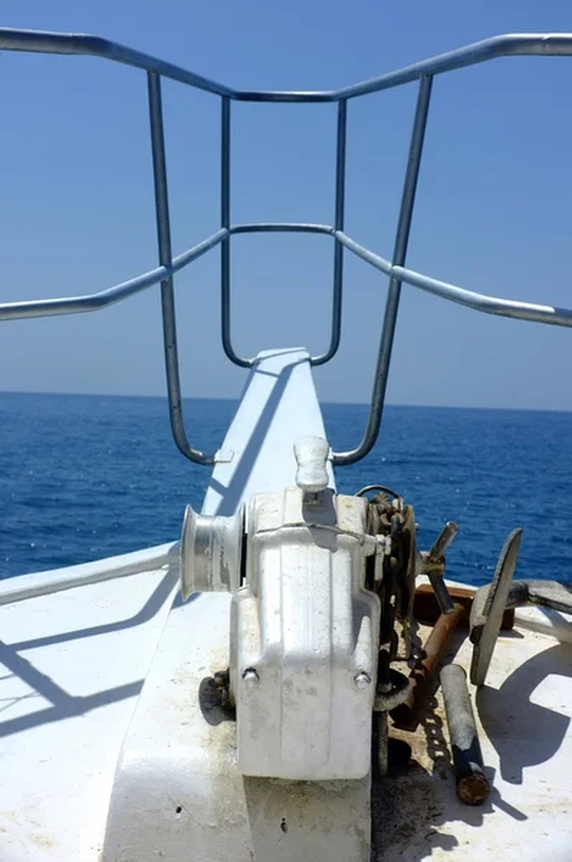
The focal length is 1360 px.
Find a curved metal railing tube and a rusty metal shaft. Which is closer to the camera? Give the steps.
Curved metal railing tube: pixel (167, 282), depth ≈ 294.4 cm
Rusty metal shaft: pixel (463, 737), depth ≈ 210.2 cm
Depths: 210.2 < 294.4
Closer to the camera: rusty metal shaft
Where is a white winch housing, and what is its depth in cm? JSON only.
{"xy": [305, 640], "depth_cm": 178.0}
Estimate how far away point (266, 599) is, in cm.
182.5
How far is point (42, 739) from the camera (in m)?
2.21
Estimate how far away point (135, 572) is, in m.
3.00
